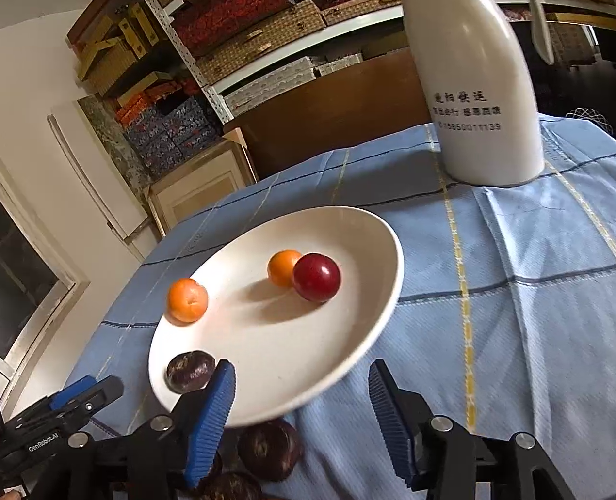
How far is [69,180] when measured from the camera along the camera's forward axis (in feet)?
3.498

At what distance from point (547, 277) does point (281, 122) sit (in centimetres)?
111.4

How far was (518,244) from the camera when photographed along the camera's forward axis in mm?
209

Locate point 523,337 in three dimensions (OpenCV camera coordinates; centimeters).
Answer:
(14.0, 5.1, 15.1)

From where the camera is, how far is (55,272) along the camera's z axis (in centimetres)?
102.6

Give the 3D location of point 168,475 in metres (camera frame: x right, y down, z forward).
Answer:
(-0.033, 0.051, 0.049)

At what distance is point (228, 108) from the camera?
1167 millimetres

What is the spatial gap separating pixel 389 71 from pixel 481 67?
832 mm

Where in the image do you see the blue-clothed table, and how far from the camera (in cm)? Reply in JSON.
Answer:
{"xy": [543, 324], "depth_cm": 14.9}

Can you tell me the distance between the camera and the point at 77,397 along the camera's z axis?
148 mm

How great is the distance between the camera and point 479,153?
0.909 ft

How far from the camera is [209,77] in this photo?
1.048m

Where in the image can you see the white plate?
(349, 348)

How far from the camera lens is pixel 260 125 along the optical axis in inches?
44.99

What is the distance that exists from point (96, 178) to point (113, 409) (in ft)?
4.445

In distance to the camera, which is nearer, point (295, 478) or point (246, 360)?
point (295, 478)

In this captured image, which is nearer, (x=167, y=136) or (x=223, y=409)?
(x=223, y=409)

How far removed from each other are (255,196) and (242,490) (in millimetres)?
530

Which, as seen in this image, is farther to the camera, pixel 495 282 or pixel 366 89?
pixel 366 89
